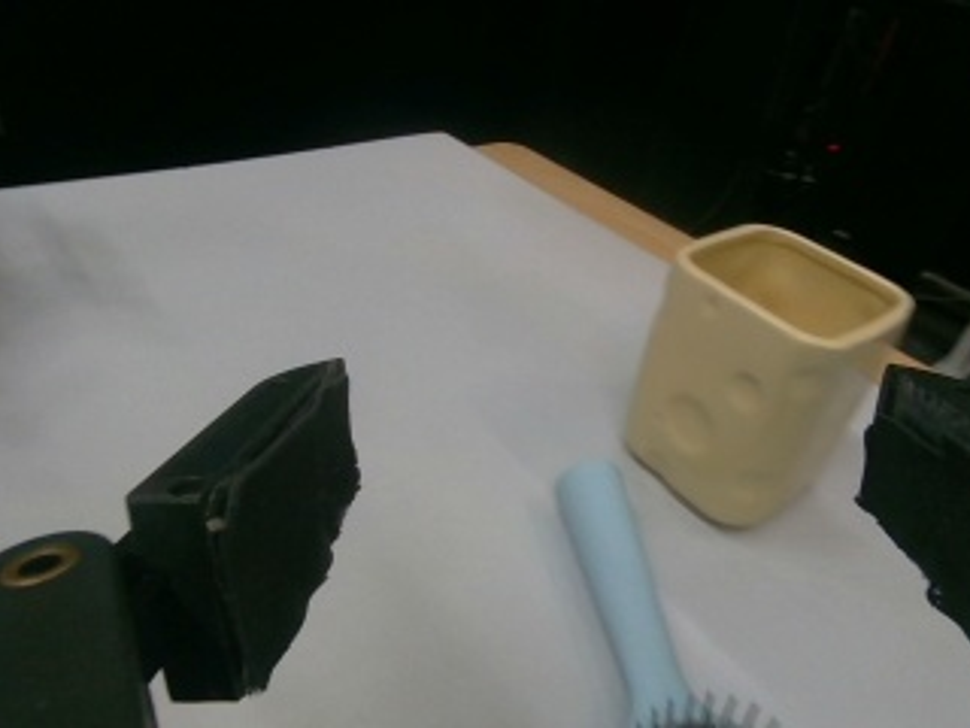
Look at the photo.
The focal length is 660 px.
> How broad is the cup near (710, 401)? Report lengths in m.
0.092
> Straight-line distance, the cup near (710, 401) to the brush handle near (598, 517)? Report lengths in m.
0.067
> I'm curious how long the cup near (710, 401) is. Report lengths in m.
0.131
